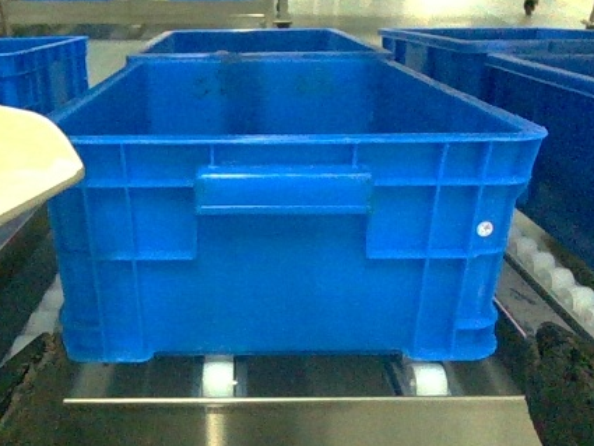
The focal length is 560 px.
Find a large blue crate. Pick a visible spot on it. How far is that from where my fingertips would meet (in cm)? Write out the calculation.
Where the fingertips would meet: at (286, 368), depth ≈ 10.1 cm
Large blue crate: at (262, 207), depth ≈ 32.5 cm
Ahead = object depth - fingertip depth = 32.5 - 10.1 = 22.4 cm
Right of the fingertips ≈ 0.5 cm
Down from the fingertips ≈ -4.3 cm
Straight-line distance = √(ahead² + right² + down²) = √(22.4² + 0.5² + (-4.3)²) = 22.8 cm
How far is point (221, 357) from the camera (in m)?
0.409
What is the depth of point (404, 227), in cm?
35.0
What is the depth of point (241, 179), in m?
0.321
